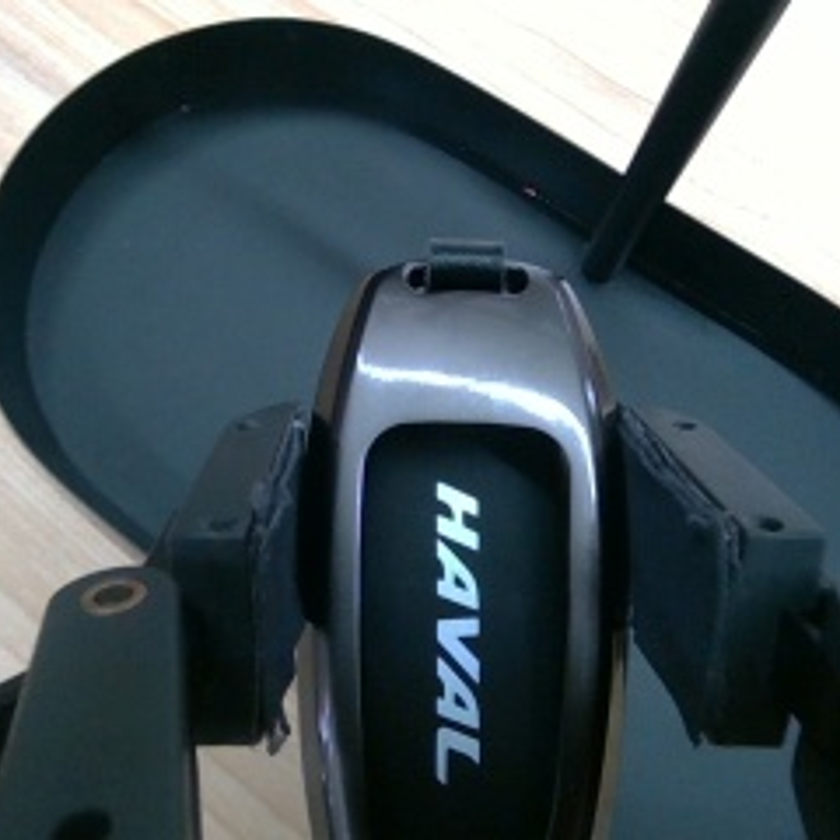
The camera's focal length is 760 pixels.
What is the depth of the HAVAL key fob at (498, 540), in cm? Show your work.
Real size ≈ 3.6 cm
Opposite edges: (309, 540), (610, 540)
Apparent size = 610 - 309 = 301 px
Distance = focal length · real size / apparent size = 760 · 3.6 / 301 = 9.1 cm
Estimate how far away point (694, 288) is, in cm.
22.5
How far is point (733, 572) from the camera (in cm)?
7.0
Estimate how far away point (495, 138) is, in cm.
22.8
